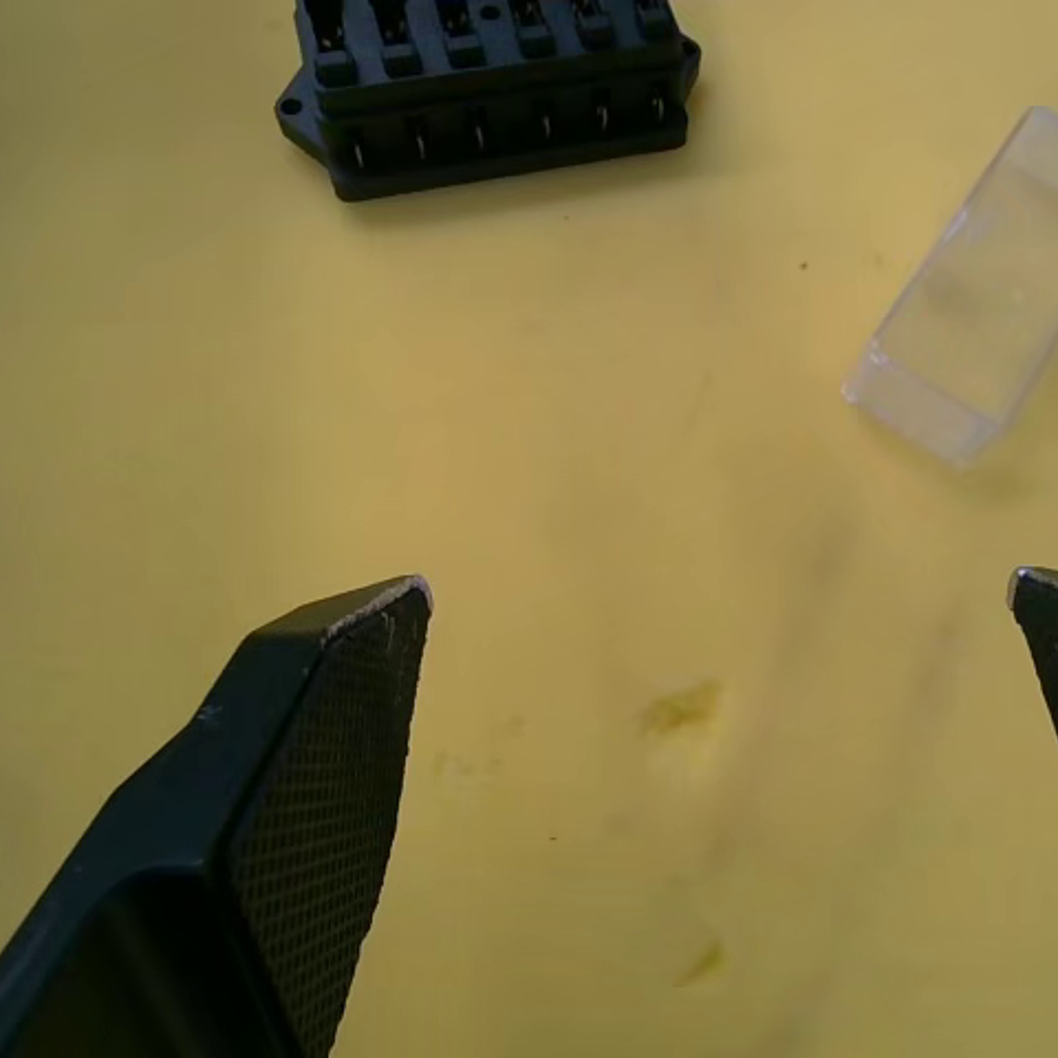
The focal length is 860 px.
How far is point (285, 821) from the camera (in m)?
0.063
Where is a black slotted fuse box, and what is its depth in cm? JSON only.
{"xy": [413, 93], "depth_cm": 19.4}
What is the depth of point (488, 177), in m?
0.215
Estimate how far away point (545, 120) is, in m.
0.207
